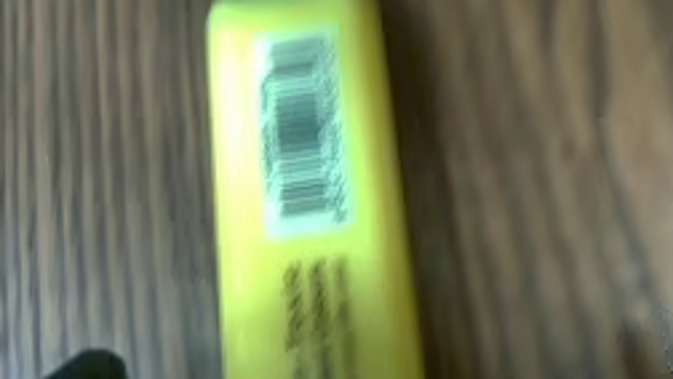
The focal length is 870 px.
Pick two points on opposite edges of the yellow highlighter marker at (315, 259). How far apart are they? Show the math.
Actual span ≈ 2.4 cm
Endpoints: (220, 265), (406, 254)
Span in the image = √((406 - 220)² + (265 - 254)²) = 186 px
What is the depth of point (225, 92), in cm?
12.1
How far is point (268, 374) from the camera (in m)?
0.105
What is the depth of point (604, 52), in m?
0.134
